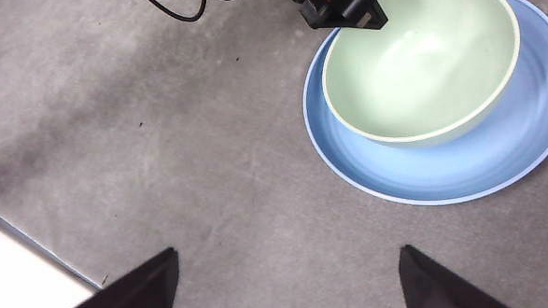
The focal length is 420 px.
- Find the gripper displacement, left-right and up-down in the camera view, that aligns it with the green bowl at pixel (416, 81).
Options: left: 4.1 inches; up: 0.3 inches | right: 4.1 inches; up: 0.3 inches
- right: 4.1 inches; up: 0.3 inches
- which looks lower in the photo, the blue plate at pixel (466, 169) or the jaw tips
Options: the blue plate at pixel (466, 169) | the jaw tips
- the jaw tips
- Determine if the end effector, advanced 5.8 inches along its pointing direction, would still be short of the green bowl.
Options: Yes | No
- Yes
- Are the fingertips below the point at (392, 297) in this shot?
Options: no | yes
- no
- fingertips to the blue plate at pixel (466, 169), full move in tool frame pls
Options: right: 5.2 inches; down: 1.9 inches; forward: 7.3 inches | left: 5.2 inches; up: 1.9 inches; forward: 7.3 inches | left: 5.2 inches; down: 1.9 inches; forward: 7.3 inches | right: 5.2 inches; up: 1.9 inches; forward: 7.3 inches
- right: 5.2 inches; down: 1.9 inches; forward: 7.3 inches
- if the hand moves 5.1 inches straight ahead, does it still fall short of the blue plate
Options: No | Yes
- Yes
